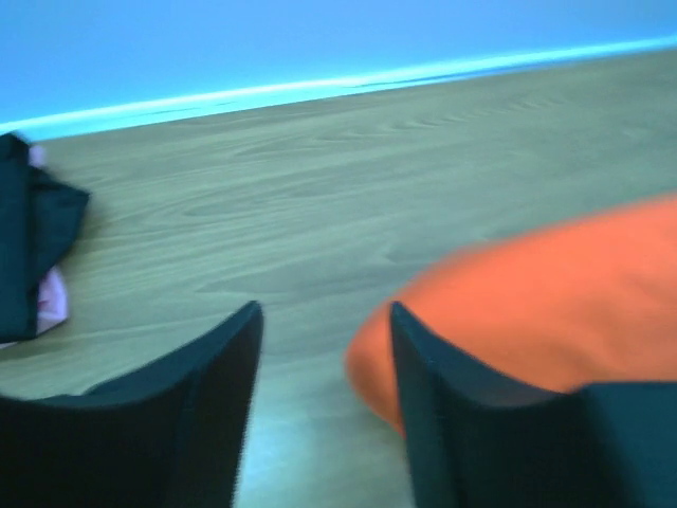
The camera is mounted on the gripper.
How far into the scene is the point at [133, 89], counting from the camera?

19.6 inches

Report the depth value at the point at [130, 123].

19.8 inches

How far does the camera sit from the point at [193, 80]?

19.9 inches

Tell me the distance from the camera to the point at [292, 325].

15.4 inches

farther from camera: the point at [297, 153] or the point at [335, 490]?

The point at [297, 153]

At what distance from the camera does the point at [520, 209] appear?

18.0 inches

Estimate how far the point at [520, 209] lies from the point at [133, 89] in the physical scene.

18.8 inches

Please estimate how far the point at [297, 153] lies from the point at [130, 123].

8.3 inches

